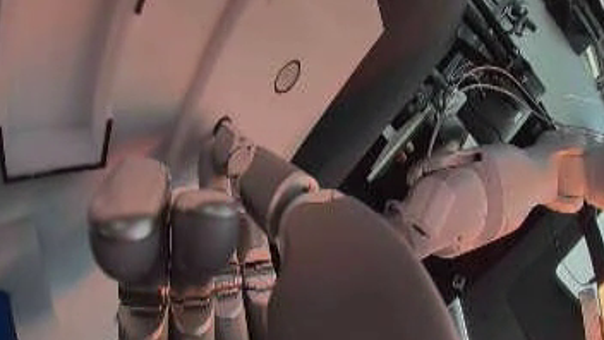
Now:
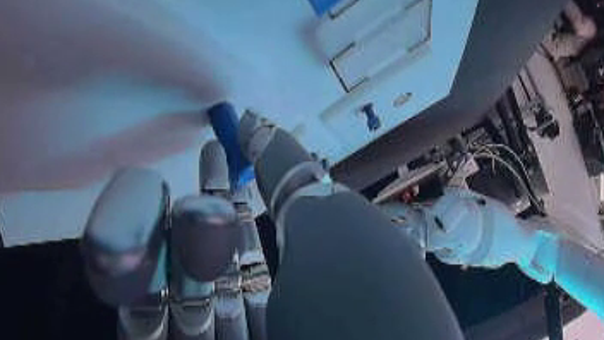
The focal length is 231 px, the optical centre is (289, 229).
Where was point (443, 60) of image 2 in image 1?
out of view
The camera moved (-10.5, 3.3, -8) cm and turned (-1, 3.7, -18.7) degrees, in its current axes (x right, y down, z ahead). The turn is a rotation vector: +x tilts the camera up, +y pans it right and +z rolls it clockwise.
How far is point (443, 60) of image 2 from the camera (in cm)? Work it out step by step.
Match in image 1: out of view, so can't triangulate
Depth by eye ~ 18.6 cm
